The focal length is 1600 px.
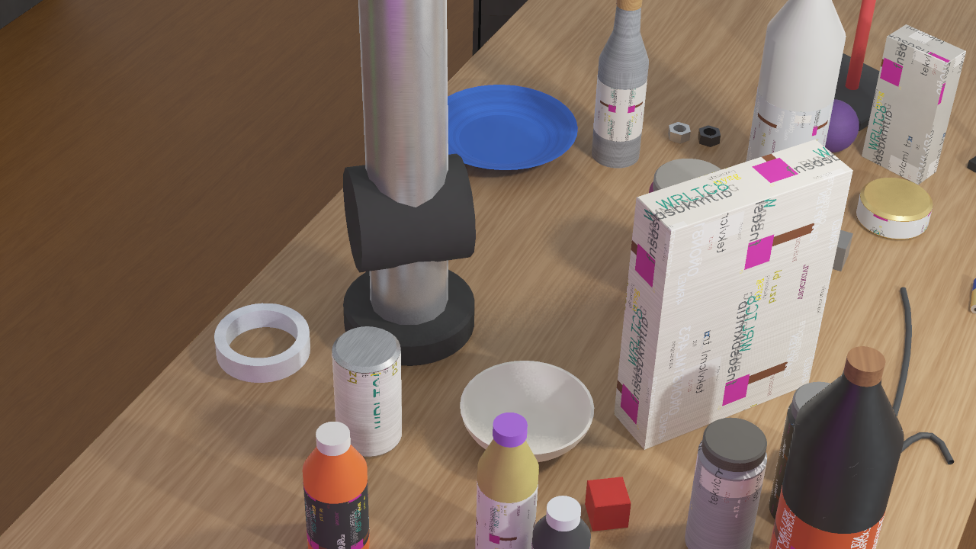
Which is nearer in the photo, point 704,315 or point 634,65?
point 704,315

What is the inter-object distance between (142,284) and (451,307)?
4.153 feet

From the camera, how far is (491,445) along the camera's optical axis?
1.401 metres

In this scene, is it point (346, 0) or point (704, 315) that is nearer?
point (704, 315)

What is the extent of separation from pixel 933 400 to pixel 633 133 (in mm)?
505

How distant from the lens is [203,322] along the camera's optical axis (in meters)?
2.769

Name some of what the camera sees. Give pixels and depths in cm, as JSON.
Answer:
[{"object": "bowl", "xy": [534, 398], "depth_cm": 165.1}, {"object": "cube", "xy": [608, 503], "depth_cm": 150.6}]

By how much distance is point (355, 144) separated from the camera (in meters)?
3.194

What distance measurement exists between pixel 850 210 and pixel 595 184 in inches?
12.12

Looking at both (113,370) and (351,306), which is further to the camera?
(113,370)

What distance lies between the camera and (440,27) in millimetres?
1507

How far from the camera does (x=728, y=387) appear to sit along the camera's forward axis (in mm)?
1619

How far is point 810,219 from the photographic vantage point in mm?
1524

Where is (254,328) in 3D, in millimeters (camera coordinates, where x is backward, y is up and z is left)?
(-1737, -58, 254)

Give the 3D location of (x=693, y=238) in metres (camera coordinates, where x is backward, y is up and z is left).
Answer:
(-1.453, 0.033, -0.187)

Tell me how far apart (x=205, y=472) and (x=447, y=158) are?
0.392 m

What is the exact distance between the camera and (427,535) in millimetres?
1516

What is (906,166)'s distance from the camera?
1971mm
